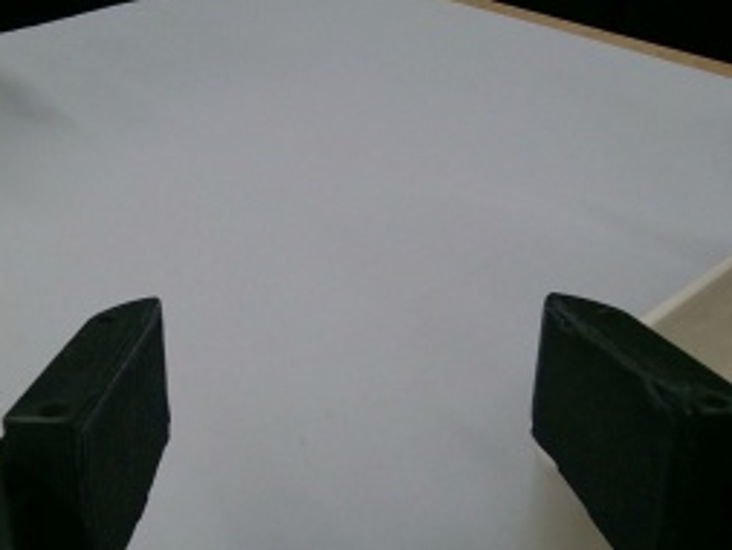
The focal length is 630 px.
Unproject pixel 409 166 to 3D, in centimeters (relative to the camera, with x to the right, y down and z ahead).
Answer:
(2.1, -5.5, 32.8)

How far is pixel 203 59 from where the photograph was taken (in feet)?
1.464

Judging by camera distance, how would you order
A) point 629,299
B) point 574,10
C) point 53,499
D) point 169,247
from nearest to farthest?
point 53,499
point 629,299
point 169,247
point 574,10

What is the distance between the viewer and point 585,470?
8.6 centimetres

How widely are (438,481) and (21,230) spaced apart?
0.223 m

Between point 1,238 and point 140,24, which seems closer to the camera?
point 1,238

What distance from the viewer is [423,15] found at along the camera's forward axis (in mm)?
515

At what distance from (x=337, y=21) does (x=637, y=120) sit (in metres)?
0.250

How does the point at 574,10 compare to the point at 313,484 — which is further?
the point at 574,10

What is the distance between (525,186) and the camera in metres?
0.314

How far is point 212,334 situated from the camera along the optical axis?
231 millimetres

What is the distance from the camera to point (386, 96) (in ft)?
1.296

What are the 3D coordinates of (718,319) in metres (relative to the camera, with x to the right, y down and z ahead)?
(0.101, 0.013, 0.191)

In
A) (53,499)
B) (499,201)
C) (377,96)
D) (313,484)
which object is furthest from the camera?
(377,96)

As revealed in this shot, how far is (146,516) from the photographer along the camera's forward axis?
0.173 m

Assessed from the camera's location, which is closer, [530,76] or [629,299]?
[629,299]

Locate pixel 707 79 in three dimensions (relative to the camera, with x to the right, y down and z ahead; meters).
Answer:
(0.208, -0.120, 0.412)

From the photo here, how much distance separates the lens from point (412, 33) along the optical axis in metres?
0.483

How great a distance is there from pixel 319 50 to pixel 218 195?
0.198 m

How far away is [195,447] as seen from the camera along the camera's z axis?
0.192 m

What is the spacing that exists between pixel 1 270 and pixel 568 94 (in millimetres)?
328

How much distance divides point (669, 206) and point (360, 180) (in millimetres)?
142

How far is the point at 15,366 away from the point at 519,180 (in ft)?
0.782
